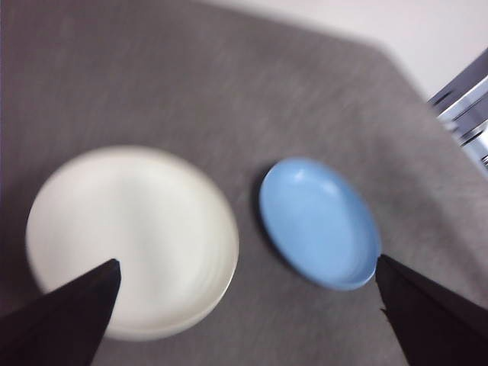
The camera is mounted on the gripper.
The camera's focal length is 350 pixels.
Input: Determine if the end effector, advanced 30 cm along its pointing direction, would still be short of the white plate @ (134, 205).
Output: No
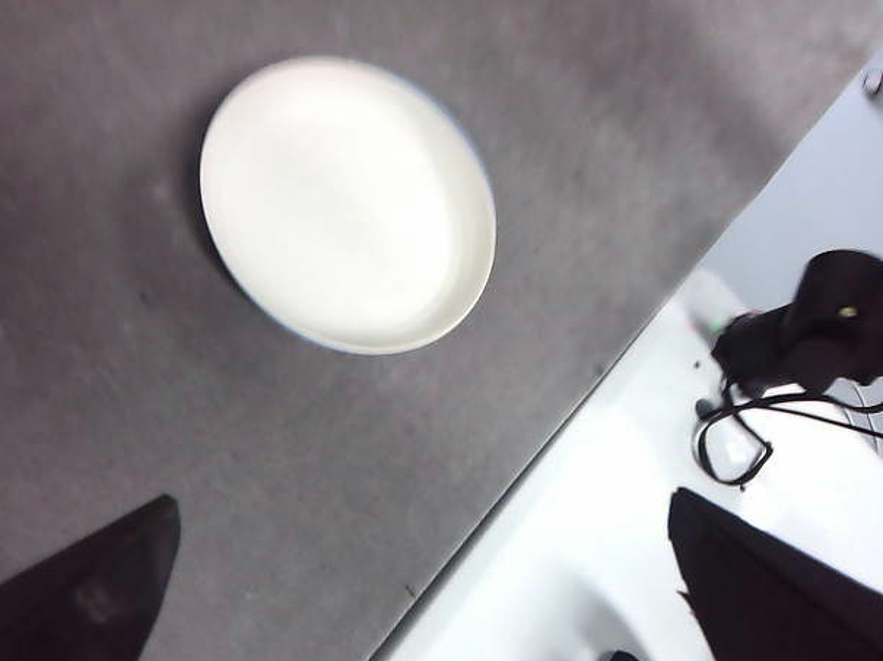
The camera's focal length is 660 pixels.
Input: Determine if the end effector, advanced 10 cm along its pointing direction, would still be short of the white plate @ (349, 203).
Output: Yes
